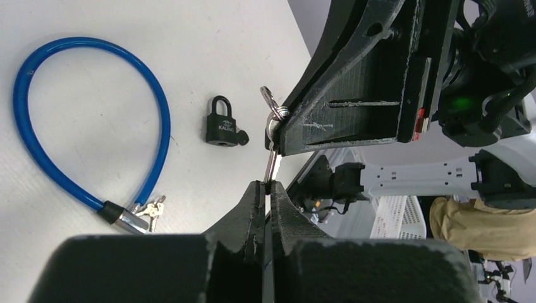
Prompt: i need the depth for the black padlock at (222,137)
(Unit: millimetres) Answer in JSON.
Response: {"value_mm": 462}

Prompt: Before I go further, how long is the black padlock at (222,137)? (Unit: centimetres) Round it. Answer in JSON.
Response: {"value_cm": 9}

